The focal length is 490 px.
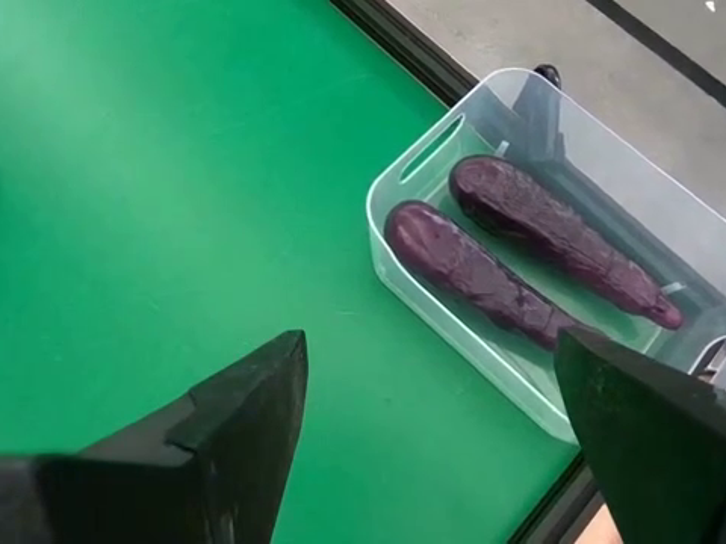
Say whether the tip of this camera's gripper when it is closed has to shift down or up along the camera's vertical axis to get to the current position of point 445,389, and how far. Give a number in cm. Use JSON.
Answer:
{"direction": "down", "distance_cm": 5.4}

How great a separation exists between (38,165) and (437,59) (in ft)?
0.938

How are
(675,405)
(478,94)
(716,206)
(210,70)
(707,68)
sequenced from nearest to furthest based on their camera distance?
(675,405), (478,94), (210,70), (716,206), (707,68)

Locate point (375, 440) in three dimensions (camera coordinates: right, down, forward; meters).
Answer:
(0.008, 0.100, 0.290)

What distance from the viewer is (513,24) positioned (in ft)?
4.709

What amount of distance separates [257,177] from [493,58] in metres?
1.275

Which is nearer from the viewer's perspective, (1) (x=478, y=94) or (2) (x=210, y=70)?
(1) (x=478, y=94)

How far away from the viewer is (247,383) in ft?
0.256

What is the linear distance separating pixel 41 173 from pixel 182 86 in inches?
4.35

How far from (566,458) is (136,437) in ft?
0.951

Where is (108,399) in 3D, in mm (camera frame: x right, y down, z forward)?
(-149, 75, 289)

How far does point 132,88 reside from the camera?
13.86 inches

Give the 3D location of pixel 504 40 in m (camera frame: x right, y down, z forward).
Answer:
(0.417, -0.681, 1.416)

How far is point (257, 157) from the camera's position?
34.1 centimetres

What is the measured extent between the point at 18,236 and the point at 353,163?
22.1 centimetres

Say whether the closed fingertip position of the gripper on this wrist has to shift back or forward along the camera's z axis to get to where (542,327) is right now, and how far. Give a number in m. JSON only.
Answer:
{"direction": "forward", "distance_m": 0.170}

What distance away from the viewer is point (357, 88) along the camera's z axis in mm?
363

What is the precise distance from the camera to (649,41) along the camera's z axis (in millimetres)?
1441

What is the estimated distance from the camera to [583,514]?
0.906 ft

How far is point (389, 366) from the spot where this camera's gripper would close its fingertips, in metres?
0.199

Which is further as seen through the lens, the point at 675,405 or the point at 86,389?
the point at 86,389

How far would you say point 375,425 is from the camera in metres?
0.292

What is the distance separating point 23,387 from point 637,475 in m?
0.324

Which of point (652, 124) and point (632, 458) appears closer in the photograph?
point (632, 458)

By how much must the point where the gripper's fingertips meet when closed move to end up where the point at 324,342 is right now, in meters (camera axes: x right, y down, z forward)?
(-0.037, 0.025, 0.197)

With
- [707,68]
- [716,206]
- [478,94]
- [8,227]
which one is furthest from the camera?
[707,68]

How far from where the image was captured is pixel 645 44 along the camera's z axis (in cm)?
143.6
